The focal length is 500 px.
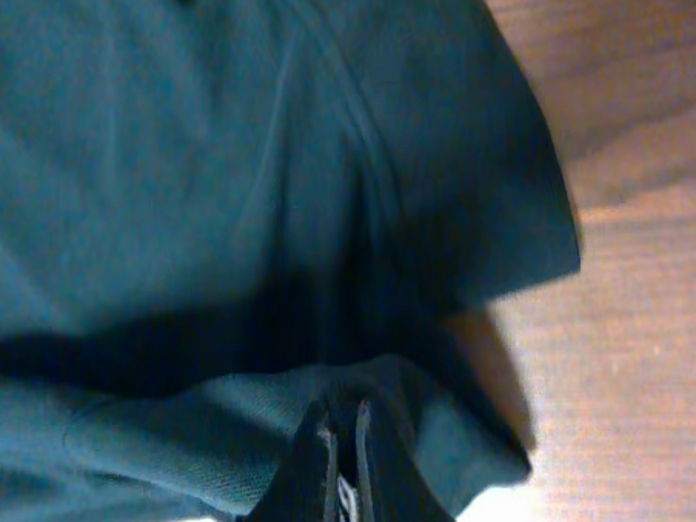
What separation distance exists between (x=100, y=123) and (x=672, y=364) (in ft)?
0.855

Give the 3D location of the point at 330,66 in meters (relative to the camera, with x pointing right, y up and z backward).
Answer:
(-0.007, 0.080, -0.204)

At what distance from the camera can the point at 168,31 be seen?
216 millimetres

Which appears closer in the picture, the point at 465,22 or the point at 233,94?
the point at 465,22

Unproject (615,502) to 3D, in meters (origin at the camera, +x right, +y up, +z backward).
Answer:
(0.103, -0.093, -0.193)

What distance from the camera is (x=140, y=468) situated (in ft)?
0.669

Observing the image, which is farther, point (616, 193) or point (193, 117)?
point (193, 117)

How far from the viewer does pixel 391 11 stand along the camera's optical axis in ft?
0.652

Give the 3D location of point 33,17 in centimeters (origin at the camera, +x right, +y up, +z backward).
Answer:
(-15.1, 11.7, -23.5)

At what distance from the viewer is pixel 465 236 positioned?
0.199 meters

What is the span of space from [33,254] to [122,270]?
0.164ft

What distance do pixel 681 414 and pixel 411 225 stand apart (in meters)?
0.122

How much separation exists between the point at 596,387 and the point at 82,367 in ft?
0.758

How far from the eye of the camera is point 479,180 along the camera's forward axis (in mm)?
196

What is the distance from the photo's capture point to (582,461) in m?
0.195

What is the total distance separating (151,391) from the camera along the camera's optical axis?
0.235 m

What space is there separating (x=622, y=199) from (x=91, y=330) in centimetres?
23.9

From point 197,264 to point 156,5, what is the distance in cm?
11.5

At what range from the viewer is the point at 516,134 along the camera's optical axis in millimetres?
192

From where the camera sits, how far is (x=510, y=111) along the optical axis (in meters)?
0.192

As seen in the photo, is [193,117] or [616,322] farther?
[193,117]
